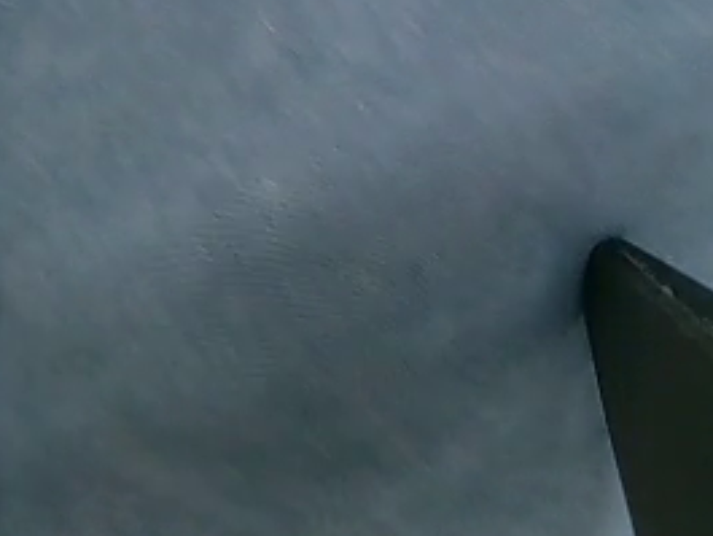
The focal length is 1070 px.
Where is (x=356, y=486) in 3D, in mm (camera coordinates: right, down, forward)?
(0, 31, 159)

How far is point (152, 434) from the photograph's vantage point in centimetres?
15.4

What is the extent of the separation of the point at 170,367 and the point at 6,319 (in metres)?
0.024

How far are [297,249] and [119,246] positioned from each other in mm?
24

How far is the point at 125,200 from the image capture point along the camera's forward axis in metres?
0.142

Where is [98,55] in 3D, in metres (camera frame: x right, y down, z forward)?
(-0.034, -0.028, 0.138)

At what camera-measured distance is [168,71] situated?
0.451ft

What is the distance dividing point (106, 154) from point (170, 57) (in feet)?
0.052

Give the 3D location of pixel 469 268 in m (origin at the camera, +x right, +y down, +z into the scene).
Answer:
(0.015, 0.000, 0.147)

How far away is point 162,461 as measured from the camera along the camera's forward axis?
0.156 metres

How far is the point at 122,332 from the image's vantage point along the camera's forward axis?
14.8 cm

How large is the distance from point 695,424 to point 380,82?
0.057 meters

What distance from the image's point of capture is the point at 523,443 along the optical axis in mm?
159

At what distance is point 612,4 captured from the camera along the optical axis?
0.137 m

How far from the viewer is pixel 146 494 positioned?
0.519 feet

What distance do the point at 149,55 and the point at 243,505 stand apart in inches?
2.62

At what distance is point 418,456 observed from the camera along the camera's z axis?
15.8 cm

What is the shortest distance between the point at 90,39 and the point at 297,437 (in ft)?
0.206
